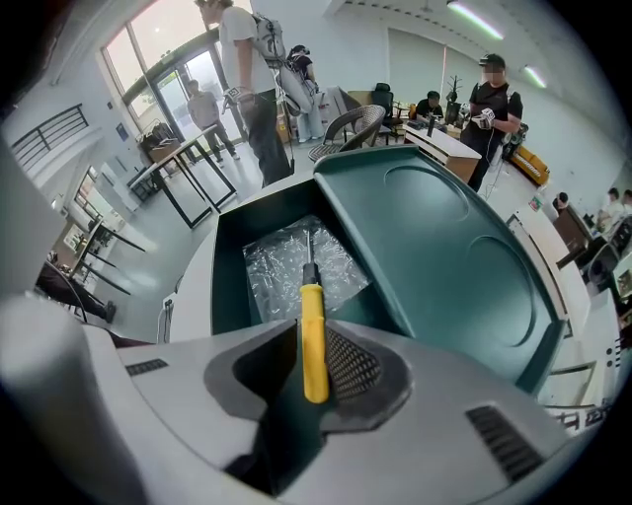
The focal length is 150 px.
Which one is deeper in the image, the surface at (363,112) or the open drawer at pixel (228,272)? the surface at (363,112)
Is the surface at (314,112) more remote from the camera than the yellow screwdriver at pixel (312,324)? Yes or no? yes
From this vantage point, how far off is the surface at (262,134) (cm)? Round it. roughly 90cm
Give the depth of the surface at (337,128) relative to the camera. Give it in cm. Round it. roughly 102cm
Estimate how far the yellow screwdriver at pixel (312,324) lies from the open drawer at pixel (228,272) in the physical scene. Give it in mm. roughly 99mm
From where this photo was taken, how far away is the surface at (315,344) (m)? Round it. roughly 0.09m
